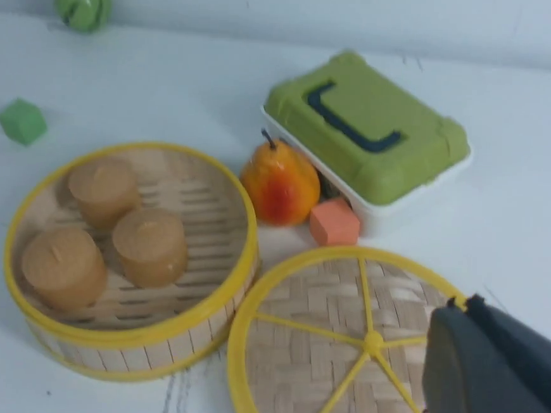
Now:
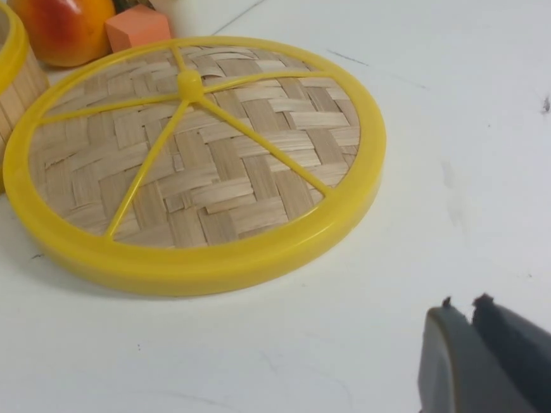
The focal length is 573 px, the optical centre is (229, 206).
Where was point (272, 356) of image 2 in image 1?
out of view
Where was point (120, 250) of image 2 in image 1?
out of view
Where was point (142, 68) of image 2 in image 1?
[337, 289]
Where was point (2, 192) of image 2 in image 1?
[216, 352]
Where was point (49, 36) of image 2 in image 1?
[267, 214]
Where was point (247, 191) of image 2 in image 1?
out of view
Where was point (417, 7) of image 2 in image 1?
out of view
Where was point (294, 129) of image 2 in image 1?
hidden
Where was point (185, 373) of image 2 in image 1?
out of view
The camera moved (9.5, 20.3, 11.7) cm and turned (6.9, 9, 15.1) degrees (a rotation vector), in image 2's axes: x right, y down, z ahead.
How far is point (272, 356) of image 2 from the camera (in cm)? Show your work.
In image 1: out of view, so can't triangulate
Depth ≈ 25.5 cm
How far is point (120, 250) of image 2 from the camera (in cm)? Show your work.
In image 1: out of view, so can't triangulate
Depth ≈ 27.6 cm
